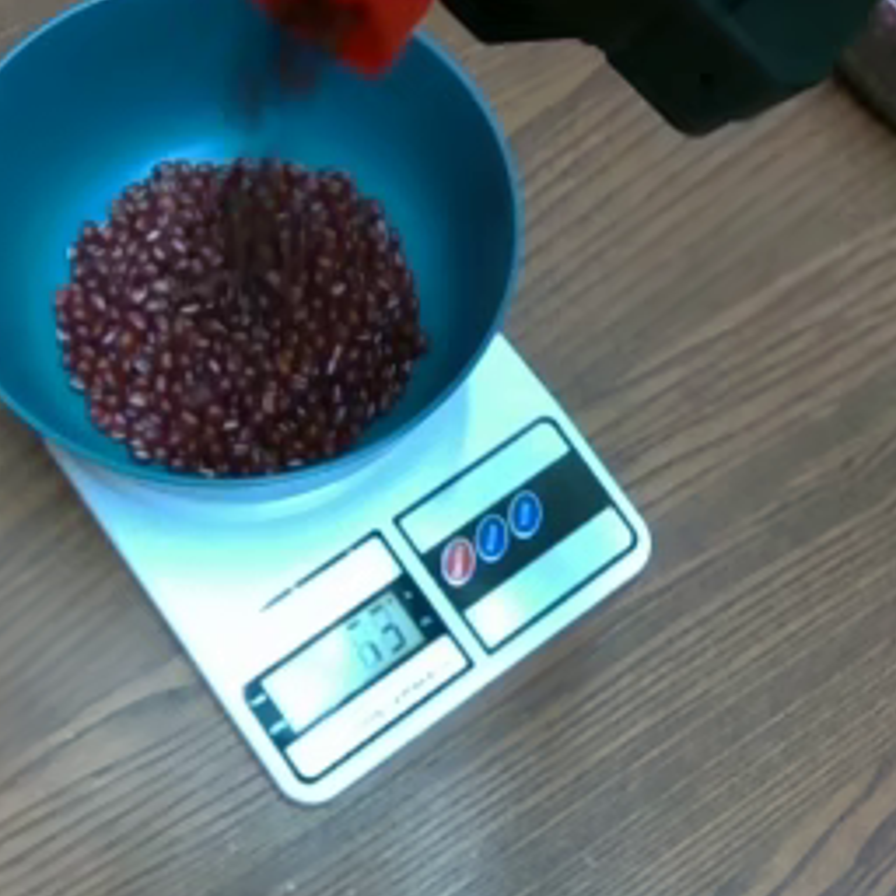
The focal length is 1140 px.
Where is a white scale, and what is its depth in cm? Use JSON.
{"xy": [358, 596], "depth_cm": 37.5}
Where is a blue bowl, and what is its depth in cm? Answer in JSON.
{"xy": [106, 99], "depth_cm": 36.6}
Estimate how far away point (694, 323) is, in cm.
43.7
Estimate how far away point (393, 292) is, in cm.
37.9
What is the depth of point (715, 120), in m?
0.146
